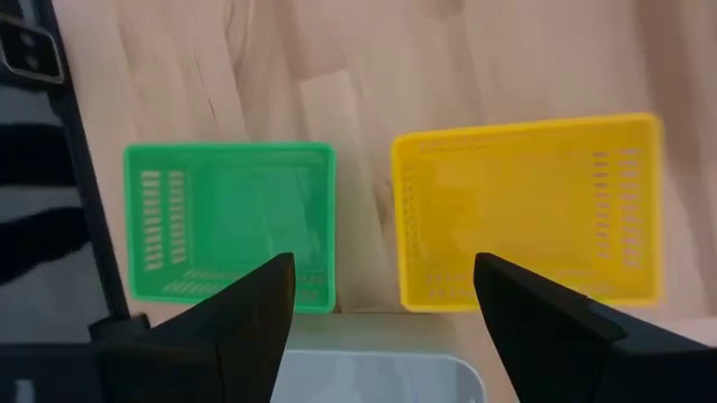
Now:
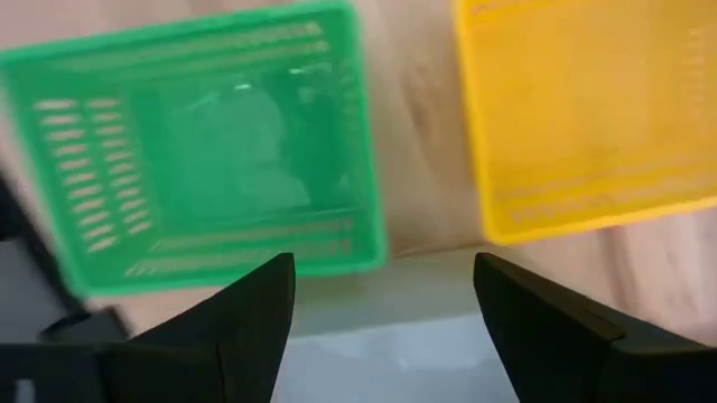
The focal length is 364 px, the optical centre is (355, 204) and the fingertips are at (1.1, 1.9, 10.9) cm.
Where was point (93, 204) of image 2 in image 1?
[155, 239]
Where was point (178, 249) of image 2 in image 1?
[201, 278]
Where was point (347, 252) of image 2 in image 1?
[312, 299]
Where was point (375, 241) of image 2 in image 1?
[328, 294]
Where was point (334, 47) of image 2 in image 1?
[324, 165]
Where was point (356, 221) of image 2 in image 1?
[323, 280]
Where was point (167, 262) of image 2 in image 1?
[193, 286]
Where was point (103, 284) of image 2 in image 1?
[148, 294]
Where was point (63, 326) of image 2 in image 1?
[104, 324]
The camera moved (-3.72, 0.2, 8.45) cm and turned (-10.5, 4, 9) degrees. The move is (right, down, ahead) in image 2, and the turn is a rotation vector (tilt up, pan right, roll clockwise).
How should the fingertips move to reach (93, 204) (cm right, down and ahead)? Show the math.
Match in image 1: (155, 239)
Lens distortion: small
Corrected for the turn = (155, 239) rotated by (10.5, -4, -9) degrees = (126, 206)
Shift in x = 126 - 93 = 33 px
Pixels from centre = 126 - 355 = -229 px
Depth = (focal length · move right - pixels from centre · move ahead) / shift = (364 · (-3.72) - (-229) · 8.45) / 33 = (-1354.08 - (-1935.05)) / 33 = 580.97 / 33 = 17.6 cm
Right of the camera = (x - centre x) · depth / focal length = (93 - 355) · 17.6 / 364 = -12.7 cm
Down from the camera = (y - centre y) · depth / focal length = (204 - 204) · 17.6 / 364 = 0.0 cm
Offset = (right, down, depth) - fingertips = (-12.7, 0.0, 17.6) - (1.1, 1.9, 10.9) = (-13.8, -1.9, 6.7) cm
Between the fingers? no
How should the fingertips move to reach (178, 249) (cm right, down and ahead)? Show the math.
Match in image 1: (201, 278)
Lens distortion: small, but there's too little parallax to triangulate reliably
Estimated depth ≈ 21.4 cm
Right of the camera = (x - centre x) · depth / focal length = (178 - 355) · 21.4 / 364 = -10.4 cm
Down from the camera = (y - centre y) · depth / focal length = (249 - 204) · 21.4 / 364 = 2.6 cm
Offset = (right, down, depth) - fingertips = (-10.4, 2.6, 21.4) - (1.1, 1.9, 10.9) = (-11.5, 0.7, 10.5) cm
Between the fingers? no
